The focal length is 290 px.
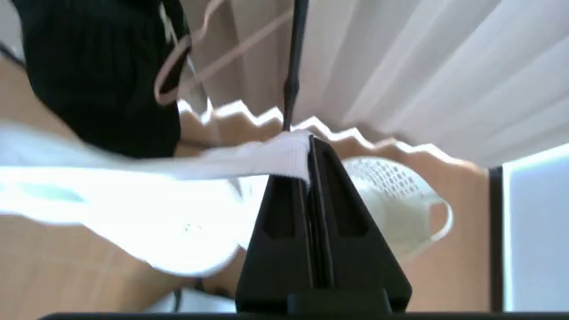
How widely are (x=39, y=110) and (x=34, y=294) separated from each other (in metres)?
0.844

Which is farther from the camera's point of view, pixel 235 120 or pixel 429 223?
pixel 235 120

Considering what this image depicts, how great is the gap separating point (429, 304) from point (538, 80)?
957mm

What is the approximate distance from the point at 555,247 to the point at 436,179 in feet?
1.637

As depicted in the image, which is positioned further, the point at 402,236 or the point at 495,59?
the point at 402,236

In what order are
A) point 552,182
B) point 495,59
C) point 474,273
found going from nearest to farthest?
point 495,59 < point 552,182 < point 474,273

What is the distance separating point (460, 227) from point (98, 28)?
1.522 meters

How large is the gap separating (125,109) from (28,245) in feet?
4.017

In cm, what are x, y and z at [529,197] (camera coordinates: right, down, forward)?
(99.1, 14.9, 115.2)

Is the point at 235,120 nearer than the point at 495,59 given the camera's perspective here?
No

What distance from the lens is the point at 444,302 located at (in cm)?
124.0

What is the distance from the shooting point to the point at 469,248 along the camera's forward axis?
51.60 inches

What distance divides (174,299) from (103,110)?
772mm

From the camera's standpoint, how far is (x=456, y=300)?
48.98 inches

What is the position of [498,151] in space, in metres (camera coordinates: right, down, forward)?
(0.914, -0.040, 1.219)

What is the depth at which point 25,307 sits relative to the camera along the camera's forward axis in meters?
1.162

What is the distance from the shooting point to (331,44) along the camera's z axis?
2.920ft

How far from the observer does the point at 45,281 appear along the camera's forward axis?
3.928 feet

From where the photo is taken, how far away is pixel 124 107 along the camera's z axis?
47.0 cm

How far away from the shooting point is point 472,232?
52.53 inches

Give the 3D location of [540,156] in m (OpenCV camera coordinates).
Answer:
(1.020, -0.020, 1.133)

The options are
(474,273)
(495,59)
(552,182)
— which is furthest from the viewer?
(474,273)

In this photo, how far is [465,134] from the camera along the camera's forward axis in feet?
3.831
